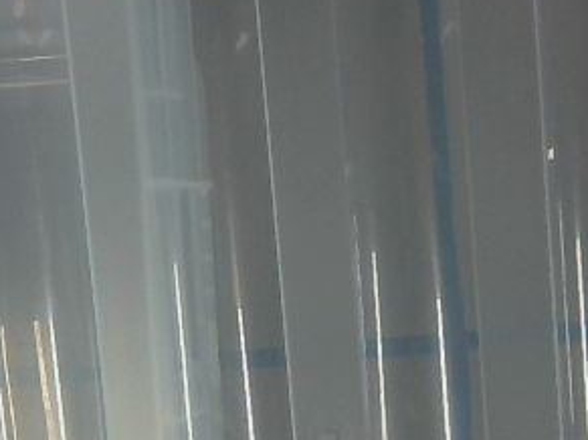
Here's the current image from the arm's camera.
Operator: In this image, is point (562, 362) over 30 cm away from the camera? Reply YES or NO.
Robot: YES
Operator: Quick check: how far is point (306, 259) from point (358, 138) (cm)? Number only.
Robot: 6.6
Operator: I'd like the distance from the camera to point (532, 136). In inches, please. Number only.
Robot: 18.3
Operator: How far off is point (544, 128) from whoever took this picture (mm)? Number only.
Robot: 464
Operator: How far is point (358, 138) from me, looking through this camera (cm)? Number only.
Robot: 47.4
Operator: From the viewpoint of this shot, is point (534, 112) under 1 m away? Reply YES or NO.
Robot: YES
